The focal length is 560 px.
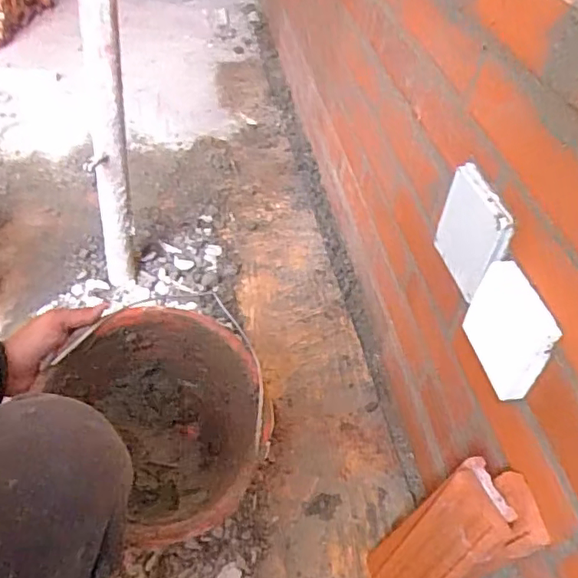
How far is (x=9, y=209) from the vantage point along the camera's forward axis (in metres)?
1.064

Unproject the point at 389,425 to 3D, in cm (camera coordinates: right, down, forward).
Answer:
(13.9, 18.9, 77.3)

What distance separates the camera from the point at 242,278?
951 millimetres

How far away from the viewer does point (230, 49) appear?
161.3 centimetres

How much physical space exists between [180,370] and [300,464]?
19.7cm

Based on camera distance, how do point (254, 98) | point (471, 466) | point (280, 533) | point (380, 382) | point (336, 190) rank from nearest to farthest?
point (471, 466) → point (280, 533) → point (380, 382) → point (336, 190) → point (254, 98)

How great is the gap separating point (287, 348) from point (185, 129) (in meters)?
0.686

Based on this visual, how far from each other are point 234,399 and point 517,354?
327mm

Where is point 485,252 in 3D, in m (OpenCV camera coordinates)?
(0.181, -0.034, 0.515)

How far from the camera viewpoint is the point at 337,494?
0.692 metres

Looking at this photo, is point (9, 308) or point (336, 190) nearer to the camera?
point (9, 308)

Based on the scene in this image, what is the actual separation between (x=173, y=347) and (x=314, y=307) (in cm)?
32.5

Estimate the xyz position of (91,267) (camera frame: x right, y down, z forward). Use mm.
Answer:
(-332, -35, 940)

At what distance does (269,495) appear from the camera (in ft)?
2.266

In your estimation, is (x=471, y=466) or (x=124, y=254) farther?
(x=124, y=254)

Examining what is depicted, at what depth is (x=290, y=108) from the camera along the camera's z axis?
137.6cm

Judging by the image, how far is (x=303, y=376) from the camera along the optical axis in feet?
2.697

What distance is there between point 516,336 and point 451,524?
0.177 meters

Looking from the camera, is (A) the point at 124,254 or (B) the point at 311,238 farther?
(B) the point at 311,238

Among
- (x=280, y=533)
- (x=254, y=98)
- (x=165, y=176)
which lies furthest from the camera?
(x=254, y=98)

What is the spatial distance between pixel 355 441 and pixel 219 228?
0.481 meters

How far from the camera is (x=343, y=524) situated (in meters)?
0.668

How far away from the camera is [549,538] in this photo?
0.445 metres
